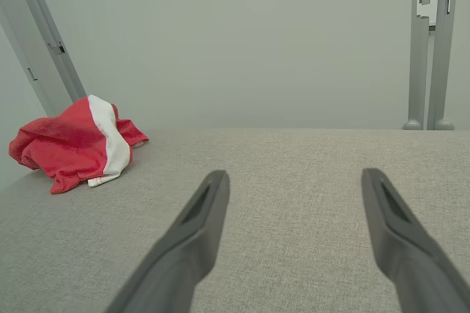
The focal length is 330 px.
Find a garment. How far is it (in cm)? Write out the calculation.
Pixel: (74, 144)
Edges: (48, 175), (111, 105)
Span in pixels = √((111 - 48)² + (175 - 105)²) = 94 px
Physical span ≈ 13.7 cm
Depth = focal length · physical span / span in pixels = 330 · 13.7 / 94 = 48.1 cm
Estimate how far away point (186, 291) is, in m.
0.076
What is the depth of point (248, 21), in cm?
77.8
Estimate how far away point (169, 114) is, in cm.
98.7
